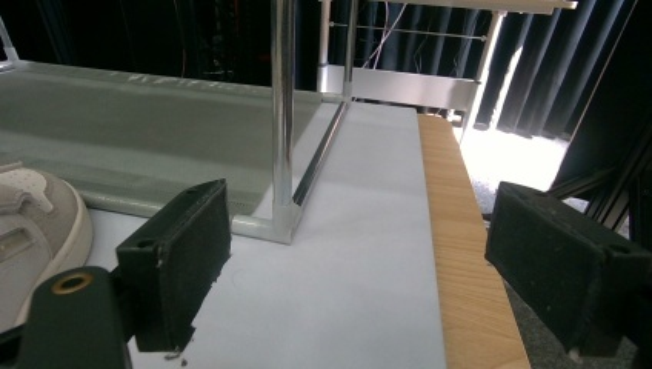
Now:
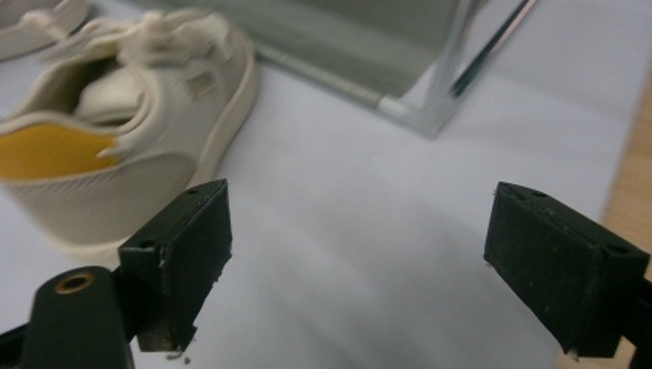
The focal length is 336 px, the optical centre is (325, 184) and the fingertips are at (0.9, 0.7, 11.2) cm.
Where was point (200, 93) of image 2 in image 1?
[10, 252]
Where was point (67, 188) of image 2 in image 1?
out of view
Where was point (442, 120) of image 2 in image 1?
[292, 225]
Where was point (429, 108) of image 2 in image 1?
[278, 217]
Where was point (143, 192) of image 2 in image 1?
out of view
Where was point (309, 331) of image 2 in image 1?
out of view
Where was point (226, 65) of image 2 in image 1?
[48, 217]
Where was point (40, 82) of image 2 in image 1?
out of view
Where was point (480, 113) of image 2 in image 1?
[322, 214]
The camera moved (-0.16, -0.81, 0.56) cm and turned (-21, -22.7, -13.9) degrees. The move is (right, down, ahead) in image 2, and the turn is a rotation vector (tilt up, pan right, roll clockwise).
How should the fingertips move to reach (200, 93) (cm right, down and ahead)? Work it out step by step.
In image 1: (10, 252)
Lens distortion: small, but the shift is too small to rely on once the turn is undone
Depth by eye ≈ 15.0 cm
Right of the camera = (x - centre x) · depth / focal length = (200 - 325) · 15.0 / 336 = -5.6 cm
Down from the camera = (y - centre y) · depth / focal length = (93 - 184) · 15.0 / 336 = -4.1 cm
Offset = (right, down, depth) - fingertips = (-5.6, -4.1, 15.0) - (0.9, 0.7, 11.2) = (-6.5, -4.8, 3.8) cm
Between the fingers? no
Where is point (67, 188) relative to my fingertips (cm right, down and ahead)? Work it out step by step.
In image 1: out of view, so can't triangulate
Depth by eye ≈ 10.4 cm
Right of the camera = (x - centre x) · depth / focal length = (67 - 325) · 10.4 / 336 = -8.0 cm
Down from the camera = (y - centre y) · depth / focal length = (188 - 184) · 10.4 / 336 = 0.1 cm
Offset = (right, down, depth) - fingertips = (-8.0, 0.1, 10.4) - (0.9, 0.7, 11.2) = (-8.9, -0.6, -0.8) cm
Between the fingers? no
